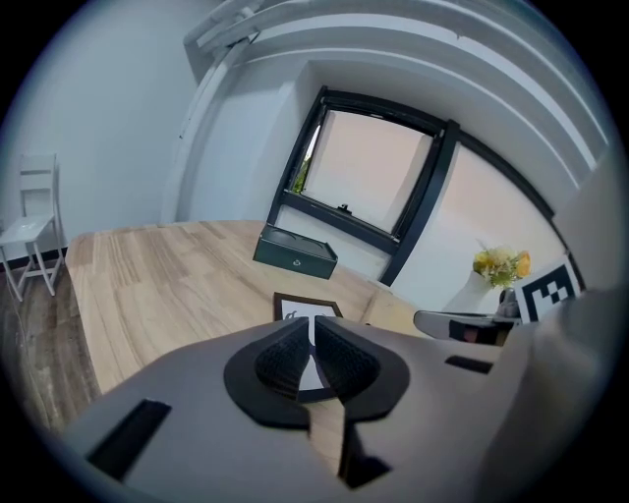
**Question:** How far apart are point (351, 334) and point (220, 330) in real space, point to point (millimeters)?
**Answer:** Around 205 mm, point to point.

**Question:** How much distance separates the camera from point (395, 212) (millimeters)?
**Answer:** 947 mm.

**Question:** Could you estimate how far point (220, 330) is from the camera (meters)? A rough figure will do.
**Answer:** The camera is 0.18 m from point (220, 330).

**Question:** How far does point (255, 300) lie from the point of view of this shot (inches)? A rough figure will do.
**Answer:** The depth is 11 in.

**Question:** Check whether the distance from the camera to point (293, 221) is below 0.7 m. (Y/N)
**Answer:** N.

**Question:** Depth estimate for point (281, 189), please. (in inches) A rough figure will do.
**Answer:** 39 in.

